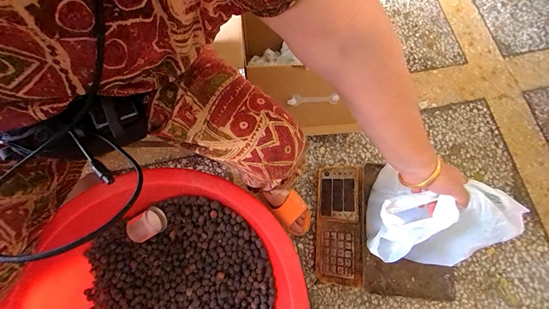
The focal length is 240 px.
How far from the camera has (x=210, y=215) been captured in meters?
0.522

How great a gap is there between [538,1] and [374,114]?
1.349m

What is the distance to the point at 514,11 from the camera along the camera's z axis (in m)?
0.999

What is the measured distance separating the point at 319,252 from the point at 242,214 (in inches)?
12.04

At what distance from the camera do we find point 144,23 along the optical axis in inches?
9.02

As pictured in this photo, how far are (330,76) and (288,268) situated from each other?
0.338m

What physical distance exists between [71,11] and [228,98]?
0.165 metres

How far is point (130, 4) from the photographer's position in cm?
21.1

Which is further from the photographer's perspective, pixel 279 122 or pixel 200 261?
pixel 200 261

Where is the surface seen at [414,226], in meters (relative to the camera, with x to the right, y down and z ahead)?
(0.238, 0.122, 0.411)

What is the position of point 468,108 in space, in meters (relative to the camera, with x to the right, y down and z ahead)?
(0.700, -0.166, 0.872)

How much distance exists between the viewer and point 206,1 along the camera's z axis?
21.4 centimetres

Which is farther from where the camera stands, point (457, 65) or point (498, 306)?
point (457, 65)

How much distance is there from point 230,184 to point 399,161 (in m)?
0.298

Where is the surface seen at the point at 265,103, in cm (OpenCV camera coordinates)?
(-1.2, -6.7, 31.6)

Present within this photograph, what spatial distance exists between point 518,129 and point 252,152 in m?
1.053

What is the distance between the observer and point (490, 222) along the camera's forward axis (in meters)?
0.407

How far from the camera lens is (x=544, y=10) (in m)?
1.004

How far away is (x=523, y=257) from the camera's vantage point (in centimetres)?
75.5

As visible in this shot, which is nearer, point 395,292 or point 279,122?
point 279,122

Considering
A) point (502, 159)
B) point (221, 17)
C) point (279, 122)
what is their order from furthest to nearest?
point (502, 159) > point (279, 122) > point (221, 17)

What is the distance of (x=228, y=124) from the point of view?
1.016 feet

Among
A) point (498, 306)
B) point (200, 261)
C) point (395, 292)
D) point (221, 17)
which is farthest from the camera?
point (498, 306)
